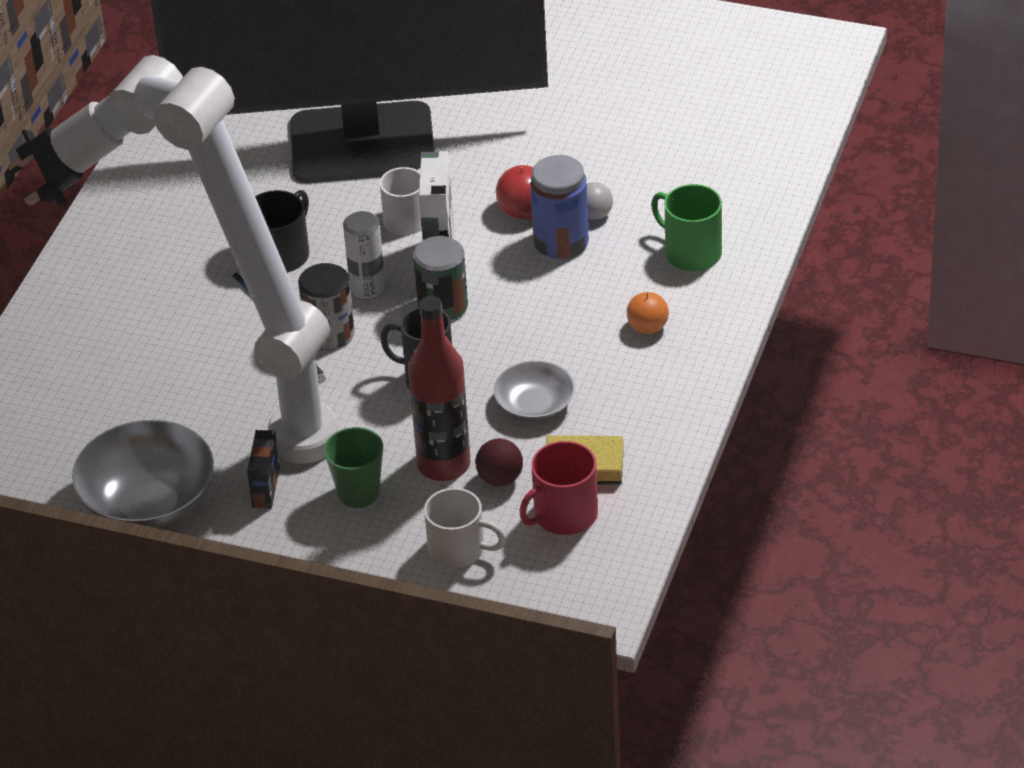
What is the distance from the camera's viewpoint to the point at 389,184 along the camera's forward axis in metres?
5.113

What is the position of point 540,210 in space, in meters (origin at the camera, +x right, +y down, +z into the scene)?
(0.042, -0.255, 4.997)

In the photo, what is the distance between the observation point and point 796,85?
17.469 feet

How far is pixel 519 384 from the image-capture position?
485.6cm

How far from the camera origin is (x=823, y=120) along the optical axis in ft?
17.258

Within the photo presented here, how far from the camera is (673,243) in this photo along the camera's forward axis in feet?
16.412

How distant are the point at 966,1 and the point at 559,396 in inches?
39.87

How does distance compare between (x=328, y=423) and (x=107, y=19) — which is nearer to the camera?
(x=328, y=423)

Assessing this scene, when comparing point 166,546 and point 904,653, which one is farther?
point 904,653

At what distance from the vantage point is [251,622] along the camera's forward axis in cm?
449.0

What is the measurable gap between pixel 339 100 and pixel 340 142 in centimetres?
8.3

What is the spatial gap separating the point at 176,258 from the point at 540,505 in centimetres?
79.7

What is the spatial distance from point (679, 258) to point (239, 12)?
29.62 inches

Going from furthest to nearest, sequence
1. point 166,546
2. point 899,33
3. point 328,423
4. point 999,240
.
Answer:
1. point 899,33
2. point 999,240
3. point 328,423
4. point 166,546

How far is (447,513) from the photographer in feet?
15.240

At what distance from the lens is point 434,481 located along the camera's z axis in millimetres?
4734

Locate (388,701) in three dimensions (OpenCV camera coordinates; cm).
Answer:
(-16.4, 42.1, 451.2)
